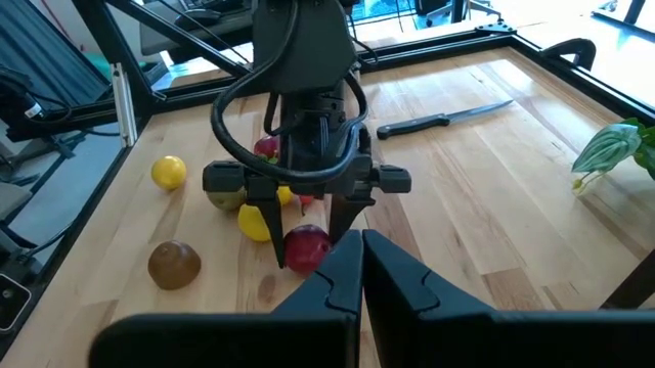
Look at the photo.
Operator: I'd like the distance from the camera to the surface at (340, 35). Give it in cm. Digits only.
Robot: 19.6
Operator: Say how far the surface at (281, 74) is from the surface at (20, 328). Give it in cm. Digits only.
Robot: 36.7
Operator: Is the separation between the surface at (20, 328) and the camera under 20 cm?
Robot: No
